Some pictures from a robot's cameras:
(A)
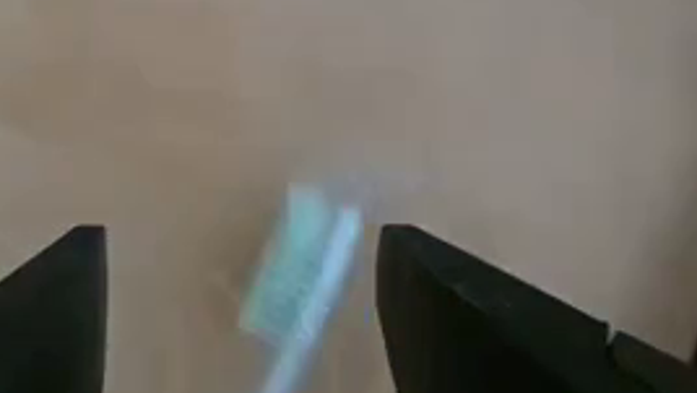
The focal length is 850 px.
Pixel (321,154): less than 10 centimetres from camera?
no

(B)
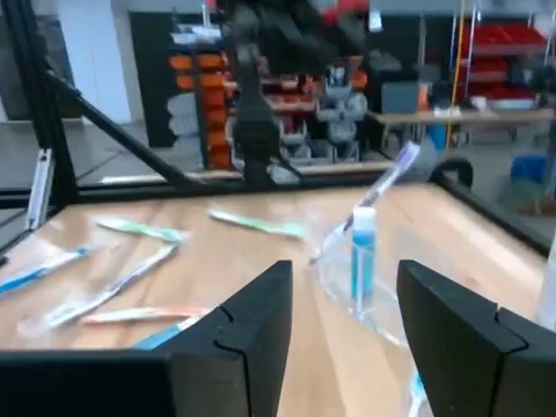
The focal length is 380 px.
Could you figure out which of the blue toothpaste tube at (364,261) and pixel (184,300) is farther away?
pixel (184,300)

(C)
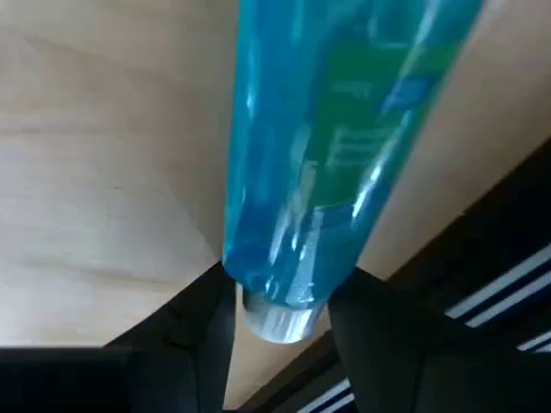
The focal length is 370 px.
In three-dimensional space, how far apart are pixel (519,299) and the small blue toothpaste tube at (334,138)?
~8.2 centimetres

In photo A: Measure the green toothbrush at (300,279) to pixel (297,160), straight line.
~2.5 centimetres

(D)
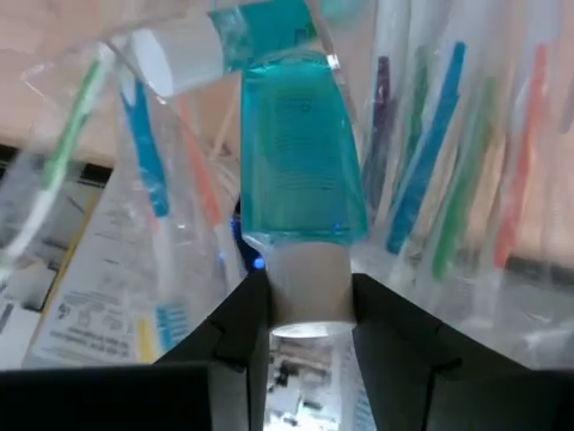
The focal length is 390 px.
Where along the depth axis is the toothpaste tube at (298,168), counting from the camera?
~10.2 centimetres

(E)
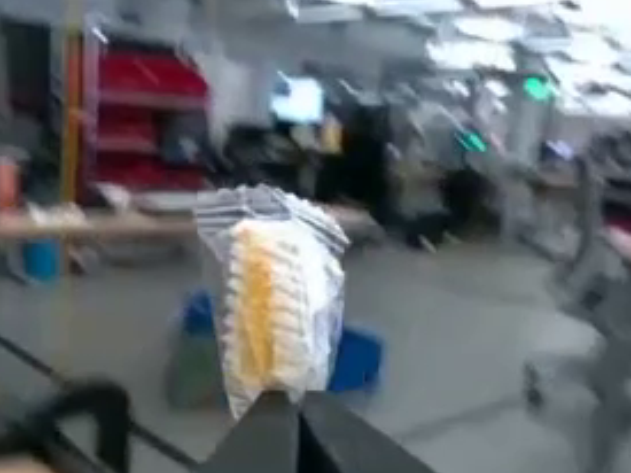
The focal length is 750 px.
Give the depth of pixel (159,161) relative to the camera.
~443.8 centimetres

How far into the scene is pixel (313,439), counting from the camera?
~8.7 centimetres

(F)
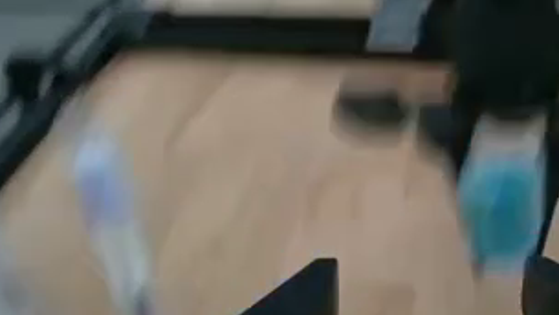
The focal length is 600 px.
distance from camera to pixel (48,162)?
~55.1 centimetres

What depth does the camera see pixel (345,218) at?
~45.1 centimetres

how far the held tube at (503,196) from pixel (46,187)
~39.0 centimetres

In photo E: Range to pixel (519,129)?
~542.7 centimetres

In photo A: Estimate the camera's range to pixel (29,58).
~15.9 centimetres

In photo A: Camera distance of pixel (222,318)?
~17.9 centimetres

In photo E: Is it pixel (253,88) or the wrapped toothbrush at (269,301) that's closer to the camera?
the wrapped toothbrush at (269,301)

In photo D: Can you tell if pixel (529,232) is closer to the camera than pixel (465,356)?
no

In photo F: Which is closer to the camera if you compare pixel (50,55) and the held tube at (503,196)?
the held tube at (503,196)

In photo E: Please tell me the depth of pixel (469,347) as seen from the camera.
~401.9 centimetres

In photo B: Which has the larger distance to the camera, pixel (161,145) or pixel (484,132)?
pixel (484,132)

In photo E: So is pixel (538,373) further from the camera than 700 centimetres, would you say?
no

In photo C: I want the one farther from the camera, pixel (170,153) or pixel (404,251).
pixel (404,251)

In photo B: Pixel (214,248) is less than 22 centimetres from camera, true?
no

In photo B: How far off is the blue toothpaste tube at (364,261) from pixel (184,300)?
~19.9 centimetres

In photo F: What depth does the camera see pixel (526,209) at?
~27.0 centimetres

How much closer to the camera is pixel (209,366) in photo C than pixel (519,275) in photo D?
30.6 centimetres

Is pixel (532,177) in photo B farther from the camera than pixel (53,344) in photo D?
yes

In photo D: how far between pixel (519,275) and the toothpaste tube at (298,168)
~35.5 centimetres

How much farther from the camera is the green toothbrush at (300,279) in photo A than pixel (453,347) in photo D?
11.7 centimetres

